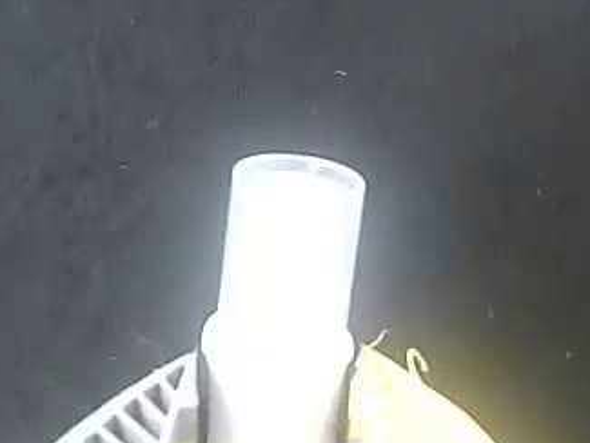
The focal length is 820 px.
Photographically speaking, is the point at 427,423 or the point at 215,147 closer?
the point at 427,423

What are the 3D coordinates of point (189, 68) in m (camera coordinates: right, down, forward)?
(-0.035, -0.051, 0.280)

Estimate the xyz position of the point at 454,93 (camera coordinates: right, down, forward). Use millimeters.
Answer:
(53, -43, 277)

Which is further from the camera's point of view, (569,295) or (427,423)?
(569,295)

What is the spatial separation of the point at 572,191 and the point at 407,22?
0.080m

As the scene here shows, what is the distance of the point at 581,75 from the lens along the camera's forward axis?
27.9 cm

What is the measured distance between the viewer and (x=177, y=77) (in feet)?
0.917

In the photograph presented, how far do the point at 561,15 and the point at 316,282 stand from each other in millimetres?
199

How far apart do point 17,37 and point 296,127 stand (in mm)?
100

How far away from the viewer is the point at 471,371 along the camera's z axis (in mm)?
249

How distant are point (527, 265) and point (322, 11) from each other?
110 mm

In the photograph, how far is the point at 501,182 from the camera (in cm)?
26.7

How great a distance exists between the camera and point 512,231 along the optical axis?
0.262 metres

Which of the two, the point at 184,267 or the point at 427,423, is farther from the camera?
the point at 184,267

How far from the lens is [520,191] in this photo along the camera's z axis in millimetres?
266

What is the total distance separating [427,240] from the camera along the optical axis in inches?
10.29

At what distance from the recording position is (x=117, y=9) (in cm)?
28.8

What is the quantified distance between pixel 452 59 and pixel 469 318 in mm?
89

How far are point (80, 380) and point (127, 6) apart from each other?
128 millimetres

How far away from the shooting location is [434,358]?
0.822 ft

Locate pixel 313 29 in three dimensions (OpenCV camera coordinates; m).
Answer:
(0.006, -0.065, 0.284)
